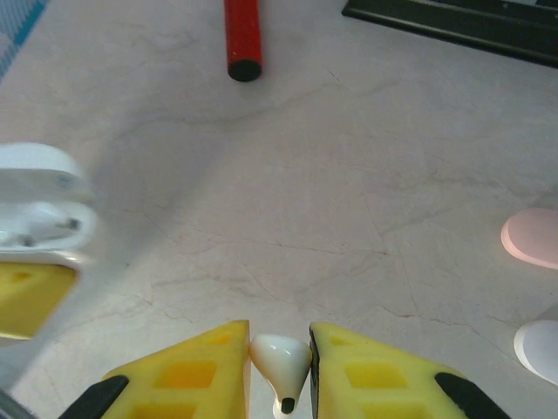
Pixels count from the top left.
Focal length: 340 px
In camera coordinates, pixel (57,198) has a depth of 12 centimetres.
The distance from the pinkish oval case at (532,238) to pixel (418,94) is 17 centimetres.
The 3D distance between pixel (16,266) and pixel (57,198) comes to 3 centimetres.
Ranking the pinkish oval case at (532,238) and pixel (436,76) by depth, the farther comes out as pixel (436,76).
